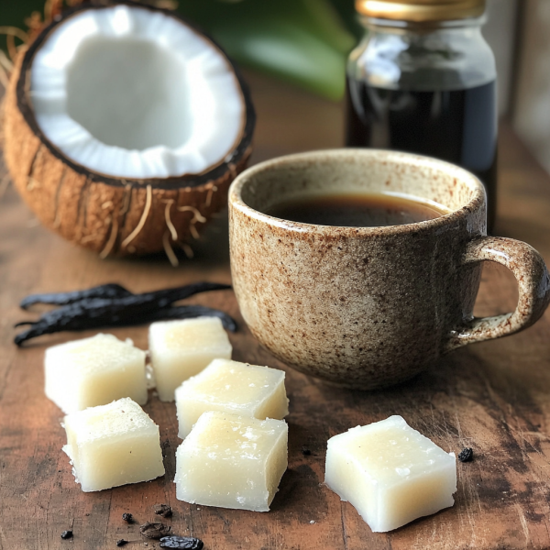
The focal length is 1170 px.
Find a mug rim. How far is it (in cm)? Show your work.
Pixel: (364, 153)
Edges: (230, 188), (485, 192)
Size in the image = sqrt((485 - 230)**2 + (192 - 188)**2) = 255 px
Real size ~ 8.9 cm
Distance = focal length * real size / size in the image = 1170 * 8.9 / 255 = 40.8 cm
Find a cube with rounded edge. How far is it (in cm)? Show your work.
Pixel: (390, 473)
Edges: (326, 456), (456, 490)
Size in the image = sqrt((456 - 326)**2 + (490 - 456)**2) = 134 px
Real size ~ 4.0 cm
Distance = focal length * real size / size in the image = 1170 * 4.0 / 134 = 34.9 cm
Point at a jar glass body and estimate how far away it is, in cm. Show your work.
Pixel: (426, 94)
Edges: (364, 38), (496, 157)
Size in the image = sqrt((496 - 364)**2 + (157 - 38)**2) = 178 px
Real size ~ 7.4 cm
Distance = focal length * real size / size in the image = 1170 * 7.4 / 178 = 48.6 cm
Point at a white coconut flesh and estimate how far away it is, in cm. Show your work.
Pixel: (135, 93)
Edges: (32, 64), (243, 125)
Size in the image = sqrt((243 - 32)**2 + (125 - 64)**2) = 220 px
Real size ~ 9.5 cm
Distance = focal length * real size / size in the image = 1170 * 9.5 / 220 = 50.5 cm
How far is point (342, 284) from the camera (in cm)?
37.5
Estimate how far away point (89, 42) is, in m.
0.50
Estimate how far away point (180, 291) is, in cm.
47.3
